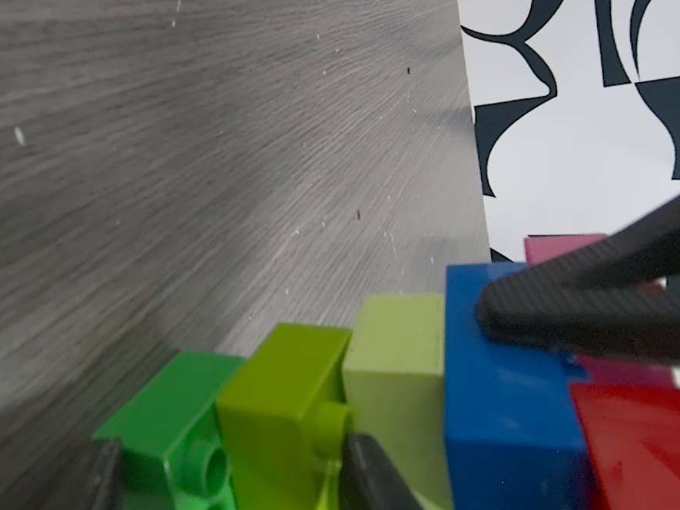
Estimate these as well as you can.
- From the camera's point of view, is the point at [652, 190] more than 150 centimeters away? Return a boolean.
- false
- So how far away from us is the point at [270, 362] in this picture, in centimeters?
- 9.8 centimeters from the camera.
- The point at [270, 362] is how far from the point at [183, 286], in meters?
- Estimated: 0.024 meters.
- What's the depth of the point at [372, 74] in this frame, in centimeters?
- Looks like 23.5 centimeters.
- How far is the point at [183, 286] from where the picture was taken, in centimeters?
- Looks like 10.5 centimeters.
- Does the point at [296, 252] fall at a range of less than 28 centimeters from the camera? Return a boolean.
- true
